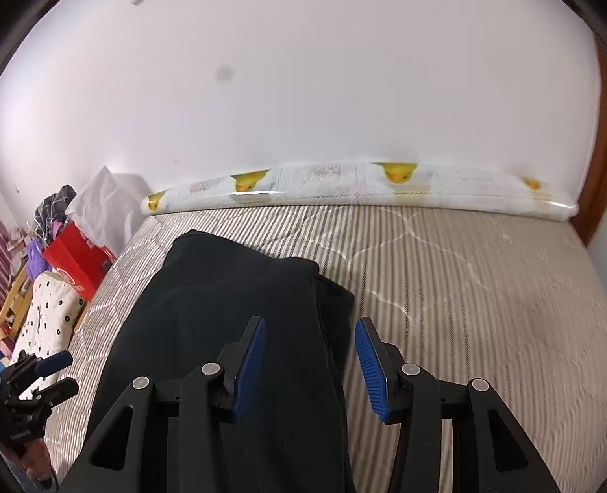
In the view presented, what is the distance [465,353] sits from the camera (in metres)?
0.182

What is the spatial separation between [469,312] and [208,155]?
50.2 centimetres

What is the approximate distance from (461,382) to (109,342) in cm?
48.4

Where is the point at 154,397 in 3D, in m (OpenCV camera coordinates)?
(-0.051, 0.050, 0.060)

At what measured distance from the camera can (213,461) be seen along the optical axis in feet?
0.124

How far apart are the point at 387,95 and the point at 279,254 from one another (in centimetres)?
30.7

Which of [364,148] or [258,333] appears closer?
[258,333]

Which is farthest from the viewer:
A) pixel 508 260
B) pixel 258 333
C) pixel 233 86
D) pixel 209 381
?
pixel 233 86

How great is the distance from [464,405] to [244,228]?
383 millimetres

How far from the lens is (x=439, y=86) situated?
0.281m

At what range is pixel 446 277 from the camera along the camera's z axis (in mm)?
247

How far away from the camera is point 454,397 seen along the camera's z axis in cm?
6.0

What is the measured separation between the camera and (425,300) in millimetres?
236

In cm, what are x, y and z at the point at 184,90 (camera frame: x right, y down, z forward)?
(-22.2, -29.4, 34.9)

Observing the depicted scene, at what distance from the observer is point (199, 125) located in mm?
400

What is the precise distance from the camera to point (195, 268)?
278mm

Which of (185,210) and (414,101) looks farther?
(185,210)

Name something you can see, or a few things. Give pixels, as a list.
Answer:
- garment (227, 292)
- red bag (77, 264)
- dotted cushion (46, 320)
